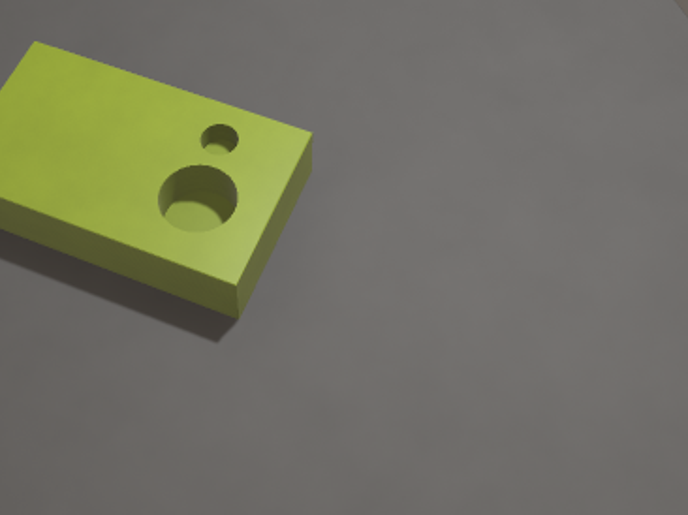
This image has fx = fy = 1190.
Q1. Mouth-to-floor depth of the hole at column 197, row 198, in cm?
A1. approx. 3 centimetres

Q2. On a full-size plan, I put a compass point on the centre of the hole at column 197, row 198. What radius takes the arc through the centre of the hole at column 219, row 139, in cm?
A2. approx. 4 centimetres

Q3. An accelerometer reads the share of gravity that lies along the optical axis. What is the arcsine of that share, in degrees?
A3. approx. 60°

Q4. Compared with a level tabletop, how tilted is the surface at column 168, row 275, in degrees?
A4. approx. 90°

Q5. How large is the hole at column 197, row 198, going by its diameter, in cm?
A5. approx. 5 centimetres

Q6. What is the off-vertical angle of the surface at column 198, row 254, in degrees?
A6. approx. 90°

